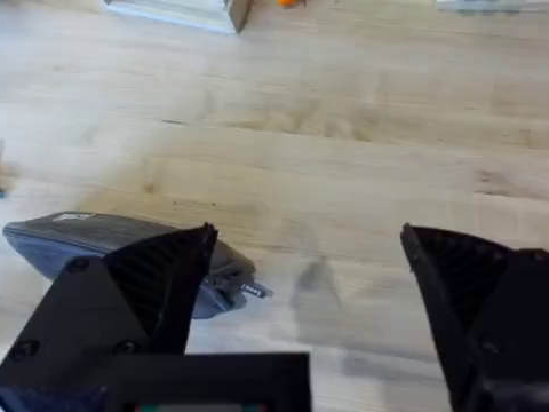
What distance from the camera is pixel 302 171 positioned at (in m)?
0.475

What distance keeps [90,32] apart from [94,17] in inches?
0.88

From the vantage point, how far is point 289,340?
0.440m

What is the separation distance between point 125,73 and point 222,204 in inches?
8.45

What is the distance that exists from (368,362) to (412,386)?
48 mm

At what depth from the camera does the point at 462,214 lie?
1.432 feet

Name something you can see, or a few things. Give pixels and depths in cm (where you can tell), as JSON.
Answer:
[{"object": "table", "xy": [391, 137], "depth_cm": 46.7}, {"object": "bag", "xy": [106, 246]}]

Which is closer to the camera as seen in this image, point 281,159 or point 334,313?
point 334,313

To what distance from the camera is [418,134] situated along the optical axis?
46.2 centimetres

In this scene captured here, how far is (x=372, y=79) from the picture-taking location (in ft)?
1.593

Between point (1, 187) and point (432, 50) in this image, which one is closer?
point (432, 50)

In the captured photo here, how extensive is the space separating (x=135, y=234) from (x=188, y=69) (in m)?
0.225

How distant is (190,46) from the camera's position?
530 millimetres

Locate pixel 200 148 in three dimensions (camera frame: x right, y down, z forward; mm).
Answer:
(-86, -68, 499)

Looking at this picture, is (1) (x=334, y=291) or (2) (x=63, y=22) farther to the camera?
(2) (x=63, y=22)

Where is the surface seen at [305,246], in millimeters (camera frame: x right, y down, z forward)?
(35, 44, 456)

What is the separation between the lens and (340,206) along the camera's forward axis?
0.460 meters

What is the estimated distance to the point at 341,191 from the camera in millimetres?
463
